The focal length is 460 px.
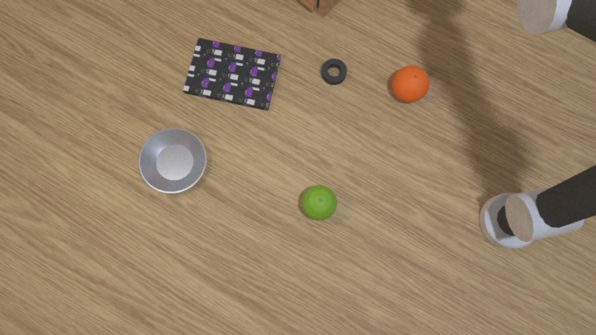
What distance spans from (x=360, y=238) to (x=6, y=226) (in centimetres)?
76.1

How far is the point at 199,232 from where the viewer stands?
98.9 centimetres

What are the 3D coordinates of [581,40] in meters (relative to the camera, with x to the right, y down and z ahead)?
(0.690, -0.310, 1.116)

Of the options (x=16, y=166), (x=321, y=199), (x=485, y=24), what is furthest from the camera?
(x=485, y=24)

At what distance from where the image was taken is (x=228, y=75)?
41.48 inches

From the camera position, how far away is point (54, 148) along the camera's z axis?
102.3 cm

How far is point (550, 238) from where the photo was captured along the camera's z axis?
100.5 cm

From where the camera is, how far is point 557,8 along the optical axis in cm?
60.1

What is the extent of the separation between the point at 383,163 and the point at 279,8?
455 mm

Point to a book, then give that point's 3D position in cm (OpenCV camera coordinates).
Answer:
[232, 74], at (-15.1, -21.5, 105.5)

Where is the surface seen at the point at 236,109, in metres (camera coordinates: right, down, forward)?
(-0.142, -0.134, 1.054)

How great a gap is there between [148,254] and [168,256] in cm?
4.3

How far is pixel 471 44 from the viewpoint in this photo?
3.630ft

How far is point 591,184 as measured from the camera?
669 millimetres

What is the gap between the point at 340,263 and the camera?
0.982 meters

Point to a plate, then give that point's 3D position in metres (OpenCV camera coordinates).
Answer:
[172, 160], at (-0.279, -0.016, 1.019)

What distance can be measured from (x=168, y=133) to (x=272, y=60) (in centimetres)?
28.9

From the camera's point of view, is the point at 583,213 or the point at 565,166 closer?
the point at 583,213

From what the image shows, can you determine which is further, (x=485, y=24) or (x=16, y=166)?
(x=485, y=24)
